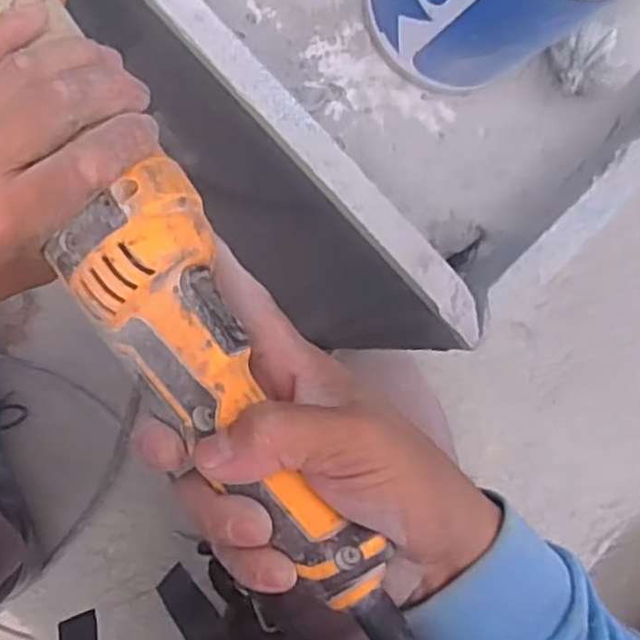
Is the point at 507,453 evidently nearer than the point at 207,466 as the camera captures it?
No

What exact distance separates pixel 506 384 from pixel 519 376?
1.7cm

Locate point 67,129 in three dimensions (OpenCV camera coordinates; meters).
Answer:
(-0.094, -0.070, 0.248)

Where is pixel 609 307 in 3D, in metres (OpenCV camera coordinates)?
(0.335, -0.018, 0.920)

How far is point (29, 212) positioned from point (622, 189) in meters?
0.302

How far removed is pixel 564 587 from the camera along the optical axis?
0.292 metres

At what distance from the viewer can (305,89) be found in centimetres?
39.9

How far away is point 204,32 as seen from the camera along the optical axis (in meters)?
0.343

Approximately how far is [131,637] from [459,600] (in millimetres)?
591

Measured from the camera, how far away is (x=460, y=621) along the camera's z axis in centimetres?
28.1

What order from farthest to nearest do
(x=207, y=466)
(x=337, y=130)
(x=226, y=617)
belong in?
(x=226, y=617) → (x=337, y=130) → (x=207, y=466)

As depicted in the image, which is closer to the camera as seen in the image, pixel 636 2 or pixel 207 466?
pixel 207 466

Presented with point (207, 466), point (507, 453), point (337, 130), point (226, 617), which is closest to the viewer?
point (207, 466)

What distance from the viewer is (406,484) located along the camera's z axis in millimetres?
245

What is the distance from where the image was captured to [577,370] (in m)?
0.909

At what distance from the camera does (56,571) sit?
0.719 m

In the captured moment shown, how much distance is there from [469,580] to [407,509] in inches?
2.03

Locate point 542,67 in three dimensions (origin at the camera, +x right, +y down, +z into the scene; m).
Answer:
(0.126, -0.149, 0.438)

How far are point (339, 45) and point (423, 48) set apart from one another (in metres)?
0.052

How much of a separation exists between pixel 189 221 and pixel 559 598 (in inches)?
7.78

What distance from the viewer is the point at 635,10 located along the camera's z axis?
1.326ft

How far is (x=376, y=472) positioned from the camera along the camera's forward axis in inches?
9.53

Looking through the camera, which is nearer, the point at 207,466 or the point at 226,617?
the point at 207,466
